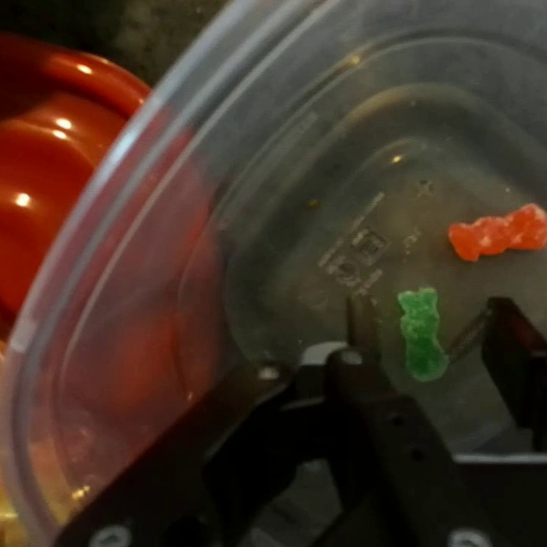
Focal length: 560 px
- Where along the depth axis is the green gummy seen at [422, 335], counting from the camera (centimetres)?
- 17.9 cm
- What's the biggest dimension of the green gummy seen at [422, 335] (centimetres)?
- 3.1 cm
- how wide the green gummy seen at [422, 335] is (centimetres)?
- 1.2 cm
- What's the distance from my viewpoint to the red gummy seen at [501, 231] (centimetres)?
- 16.6 cm
